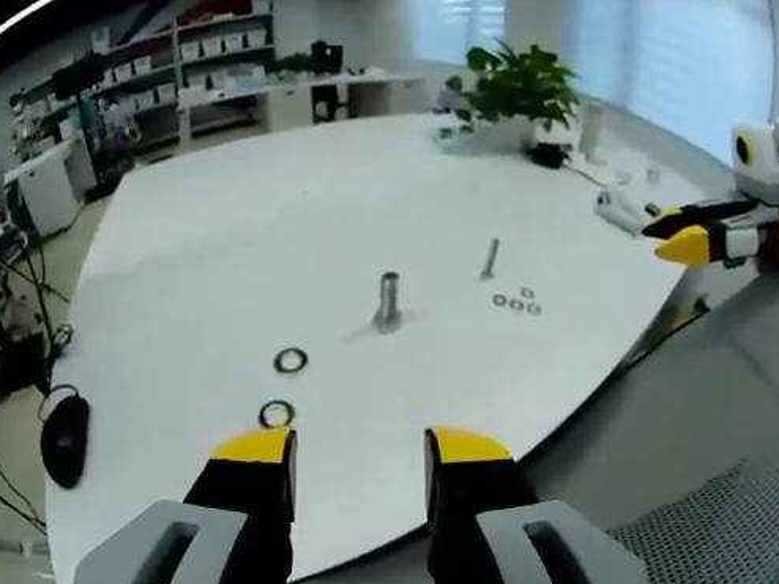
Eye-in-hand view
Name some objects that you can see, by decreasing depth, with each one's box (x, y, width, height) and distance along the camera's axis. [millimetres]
- white storage box: [156, 82, 21, 22]; 3921 mm
- white storage box: [224, 32, 20, 20]; 3918 mm
- white storage box: [202, 36, 20, 21]; 3808 mm
- white storage box: [180, 41, 20, 21]; 3717 mm
- white cabinet: [263, 85, 51, 48]; 2744 mm
- white desk: [178, 74, 251, 74]; 2738 mm
- green potted plant: [440, 41, 139, 126]; 773 mm
- metal bolt: [374, 271, 27, 62]; 368 mm

